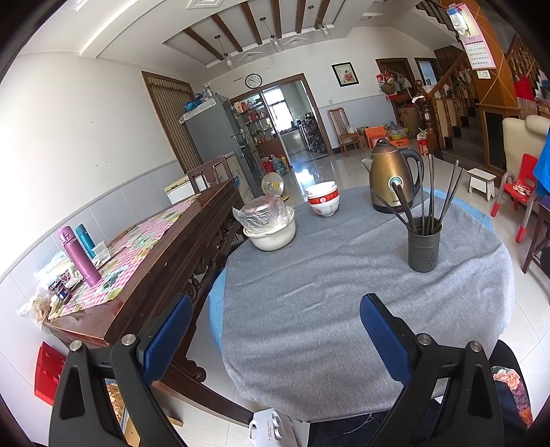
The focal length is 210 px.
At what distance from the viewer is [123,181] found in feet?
4.762

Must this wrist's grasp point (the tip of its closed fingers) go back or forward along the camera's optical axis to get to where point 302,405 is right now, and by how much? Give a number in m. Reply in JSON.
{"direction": "forward", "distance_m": 0.116}

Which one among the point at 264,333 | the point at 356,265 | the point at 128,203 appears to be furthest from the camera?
the point at 128,203

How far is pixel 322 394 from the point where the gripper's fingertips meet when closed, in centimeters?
25.4

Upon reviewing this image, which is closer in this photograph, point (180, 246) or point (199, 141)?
point (180, 246)

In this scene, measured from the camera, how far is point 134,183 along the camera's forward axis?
1.594 metres

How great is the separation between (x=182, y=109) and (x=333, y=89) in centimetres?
317.3

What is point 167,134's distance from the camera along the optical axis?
225.8 centimetres

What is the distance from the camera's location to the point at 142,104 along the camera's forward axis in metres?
1.790

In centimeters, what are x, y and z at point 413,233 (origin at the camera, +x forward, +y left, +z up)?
(35.3, -27.5, 0.5)

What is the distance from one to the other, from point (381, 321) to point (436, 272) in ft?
1.338

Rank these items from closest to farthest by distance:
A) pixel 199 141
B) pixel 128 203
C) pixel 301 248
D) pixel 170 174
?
pixel 301 248
pixel 128 203
pixel 170 174
pixel 199 141

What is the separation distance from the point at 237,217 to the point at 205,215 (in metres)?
0.154

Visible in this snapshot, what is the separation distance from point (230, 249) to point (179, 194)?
4.105ft

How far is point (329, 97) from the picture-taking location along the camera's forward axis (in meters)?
3.790

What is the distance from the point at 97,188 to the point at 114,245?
657mm

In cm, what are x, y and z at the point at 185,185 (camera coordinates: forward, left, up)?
(177.4, 80.9, 46.0)

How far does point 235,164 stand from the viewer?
8.372ft

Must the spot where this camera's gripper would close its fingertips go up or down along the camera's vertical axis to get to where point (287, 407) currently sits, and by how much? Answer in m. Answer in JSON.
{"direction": "down", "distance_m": 0.234}

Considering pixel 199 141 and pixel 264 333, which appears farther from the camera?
pixel 199 141

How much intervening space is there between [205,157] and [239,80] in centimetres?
238.5

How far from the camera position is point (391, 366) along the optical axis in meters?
0.068

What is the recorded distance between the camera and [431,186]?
34.0 cm

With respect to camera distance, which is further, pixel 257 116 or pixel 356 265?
pixel 257 116

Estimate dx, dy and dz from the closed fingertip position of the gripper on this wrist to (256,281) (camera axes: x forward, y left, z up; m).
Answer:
(0.453, 0.048, -0.093)

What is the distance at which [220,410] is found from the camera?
1.494ft

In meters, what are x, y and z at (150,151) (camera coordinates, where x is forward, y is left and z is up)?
(1.882, 1.352, 0.924)
